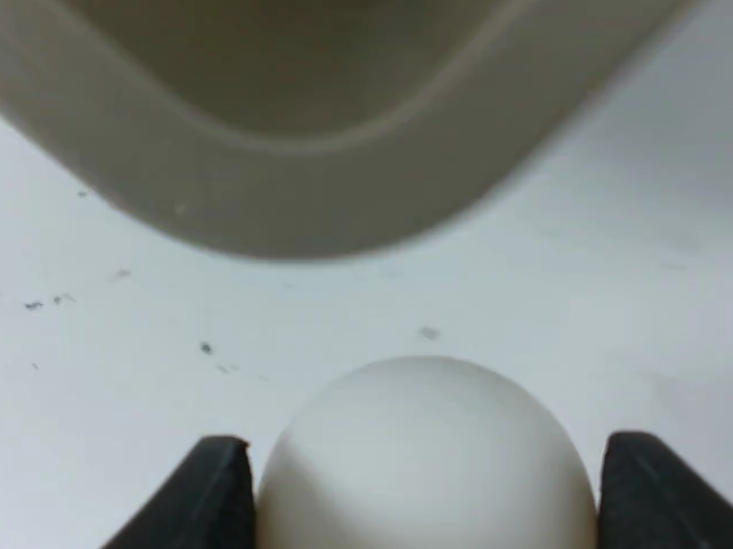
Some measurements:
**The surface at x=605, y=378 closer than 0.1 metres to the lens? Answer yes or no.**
No

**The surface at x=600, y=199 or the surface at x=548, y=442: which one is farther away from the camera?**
The surface at x=600, y=199

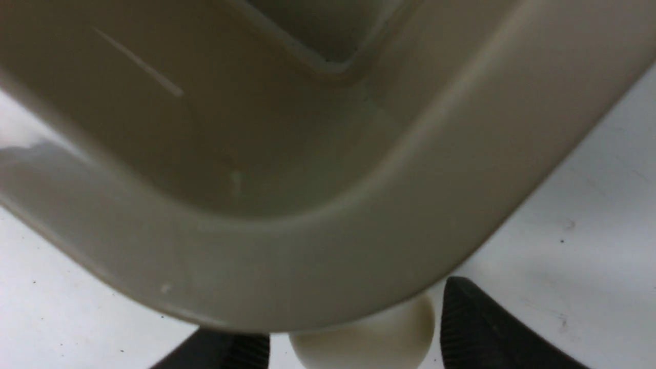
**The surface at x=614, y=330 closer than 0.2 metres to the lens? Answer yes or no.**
Yes

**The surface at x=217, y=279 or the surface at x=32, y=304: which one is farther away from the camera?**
The surface at x=32, y=304

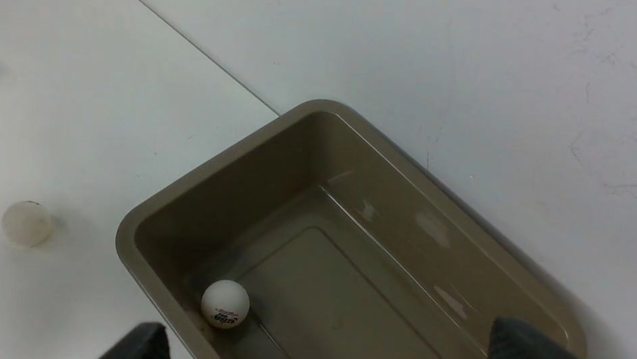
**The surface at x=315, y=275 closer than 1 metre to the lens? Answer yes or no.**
Yes

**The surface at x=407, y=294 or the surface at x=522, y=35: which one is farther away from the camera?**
The surface at x=407, y=294

